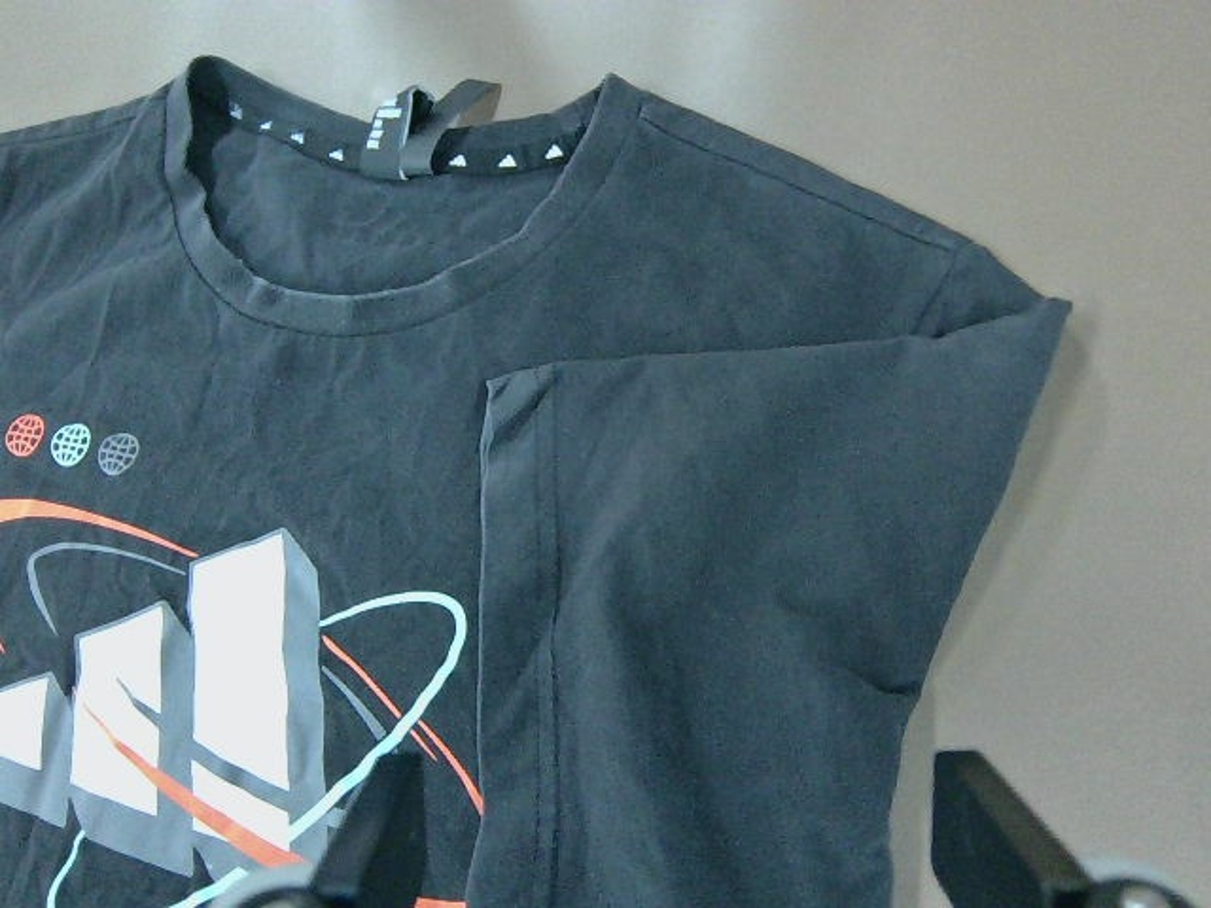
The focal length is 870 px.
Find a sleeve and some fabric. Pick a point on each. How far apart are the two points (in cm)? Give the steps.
Sleeve: pixel (733, 534), depth ≈ 24.4 cm
Fabric: pixel (570, 464), depth ≈ 26.6 cm
Gap across the image ≈ 5.0 cm
Depth gap = 26.6 - 24.4 = 2.2 cm
Straight-line distance = √(gap across the image² + depth gap²) = √(5.0² + 2.2²) = 5.5 cm
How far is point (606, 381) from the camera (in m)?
0.273
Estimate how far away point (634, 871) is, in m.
0.220
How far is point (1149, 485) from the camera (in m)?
0.234
